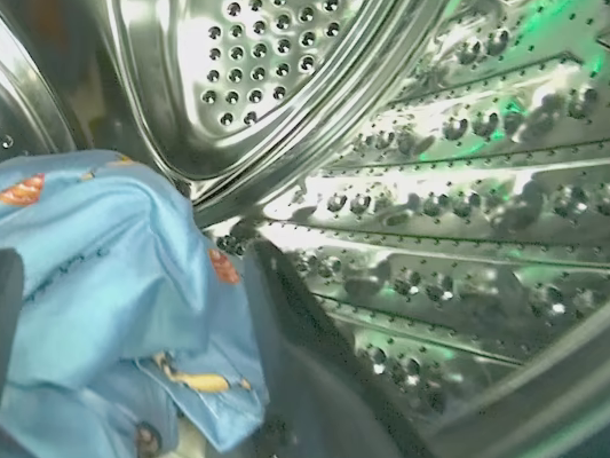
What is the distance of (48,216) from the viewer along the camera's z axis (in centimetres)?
15.4

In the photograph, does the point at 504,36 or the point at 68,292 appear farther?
the point at 504,36

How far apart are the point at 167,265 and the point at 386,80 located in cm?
23.4

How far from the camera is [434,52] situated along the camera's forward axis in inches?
13.37

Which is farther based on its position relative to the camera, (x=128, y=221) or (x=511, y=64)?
(x=511, y=64)

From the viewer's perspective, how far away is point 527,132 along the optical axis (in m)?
0.285

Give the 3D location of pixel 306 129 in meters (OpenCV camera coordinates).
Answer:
(0.001, -0.064, 0.374)

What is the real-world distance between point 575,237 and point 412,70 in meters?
0.141

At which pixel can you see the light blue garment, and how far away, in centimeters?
(105, 312), 15.5 centimeters

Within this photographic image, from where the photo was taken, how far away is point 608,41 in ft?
0.855

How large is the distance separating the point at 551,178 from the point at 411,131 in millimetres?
85

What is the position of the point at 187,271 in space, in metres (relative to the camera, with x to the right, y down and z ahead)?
(-0.035, 0.013, 0.169)

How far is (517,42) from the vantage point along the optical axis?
0.971ft

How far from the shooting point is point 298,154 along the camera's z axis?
14.91 inches

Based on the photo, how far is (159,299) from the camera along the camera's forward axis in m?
0.170

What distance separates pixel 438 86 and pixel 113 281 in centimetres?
23.6

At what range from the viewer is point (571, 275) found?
0.251m

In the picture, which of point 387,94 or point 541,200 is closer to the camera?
point 541,200
